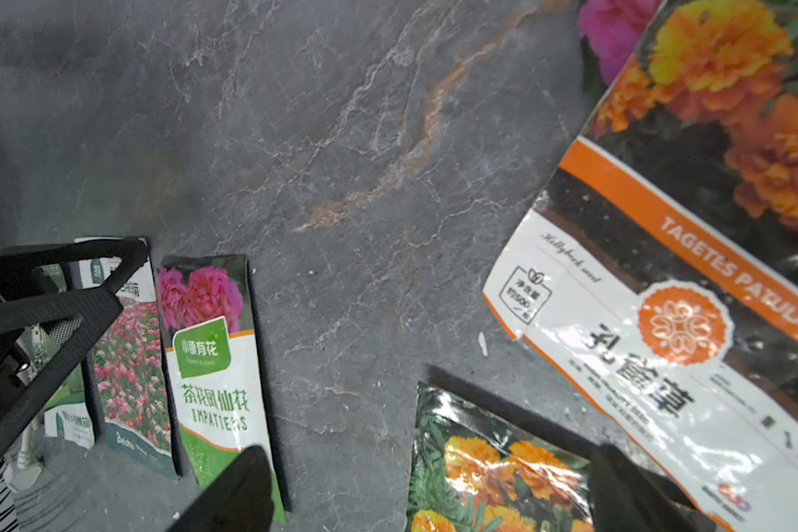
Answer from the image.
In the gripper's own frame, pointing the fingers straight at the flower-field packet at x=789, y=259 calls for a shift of 92 mm to the right and 26 mm up.
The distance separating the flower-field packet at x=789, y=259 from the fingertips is 102 mm.
